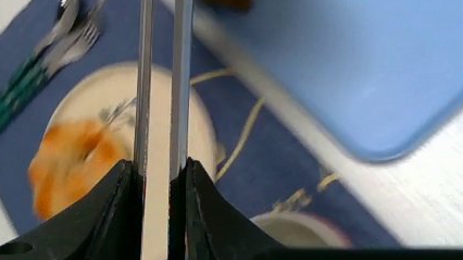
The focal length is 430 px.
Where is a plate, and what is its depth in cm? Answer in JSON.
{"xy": [104, 96], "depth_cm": 45.5}
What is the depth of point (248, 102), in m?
0.384
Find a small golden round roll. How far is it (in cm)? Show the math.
Position in the image: (77, 152)
Opposite edges: (33, 192), (106, 127)
Apparent size = sqrt((106 - 33)^2 + (192 - 127)^2) = 98 px
Real size ≈ 9.5 cm
Depth = focal length * real size / apparent size = 430 * 9.5 / 98 = 41.7 cm
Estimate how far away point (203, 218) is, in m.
0.093
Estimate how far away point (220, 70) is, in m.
0.404
